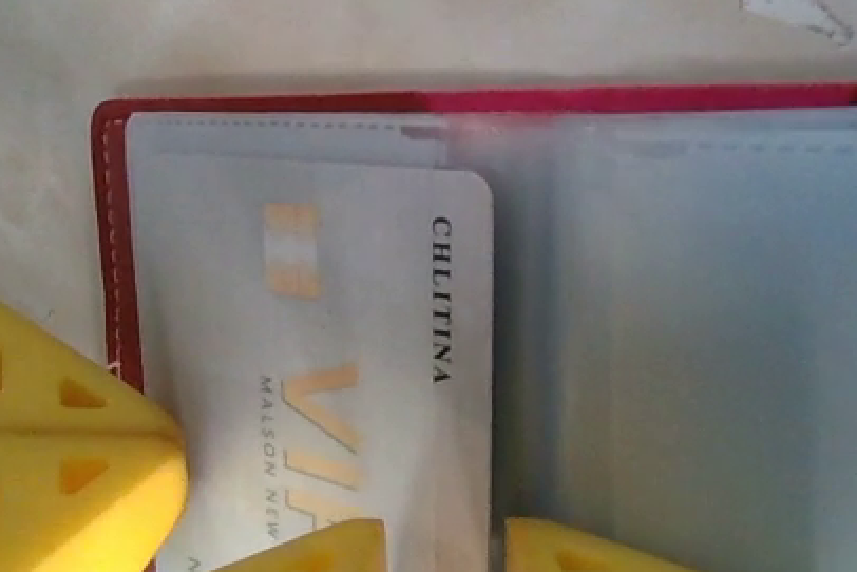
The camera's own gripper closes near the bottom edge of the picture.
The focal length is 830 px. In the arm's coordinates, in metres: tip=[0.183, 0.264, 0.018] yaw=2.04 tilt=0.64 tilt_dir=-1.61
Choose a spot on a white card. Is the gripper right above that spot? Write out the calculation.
White card: pixel (370, 366)
Spot straight below the gripper: (456, 553)
Error right in the image ~ -0.011 m
Error up in the image ~ 0.020 m
Image right, in the arm's axes = (cos(yaw), sin(yaw)) = (cos(2.04), sin(2.04)) = (-0.452, 0.892)
Image up, in the arm's axes = (-sin(yaw), cos(yaw)) = (-0.892, -0.452)
Move = error right * image right + error up * image up = -0.011 * (-0.452, 0.892) + 0.020 * (-0.892, -0.452) = (-0.013, -0.019) m
Goal = tip + move = (0.183, 0.264) + (-0.013, -0.019) = (0.170, 0.245) m
Distance to move = sqrt((-0.013)**2 + (-0.019)**2) = 0.023 m
Lined up (within 0.02 m)? 0.023 >= 0.02, so no
